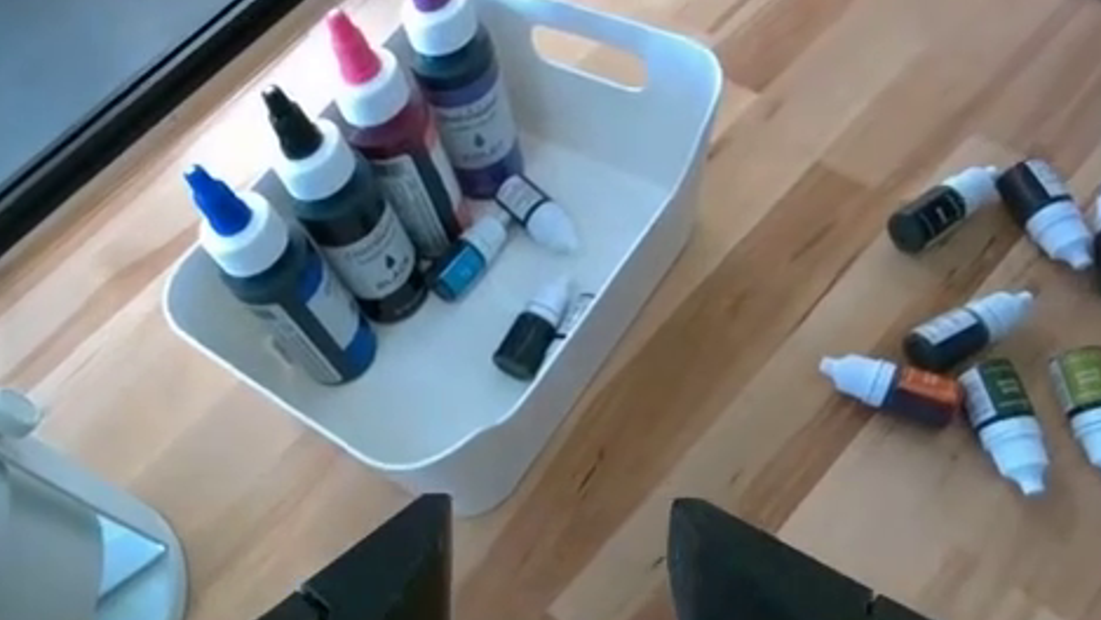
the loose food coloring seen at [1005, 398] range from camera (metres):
0.272
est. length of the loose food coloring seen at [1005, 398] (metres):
0.049
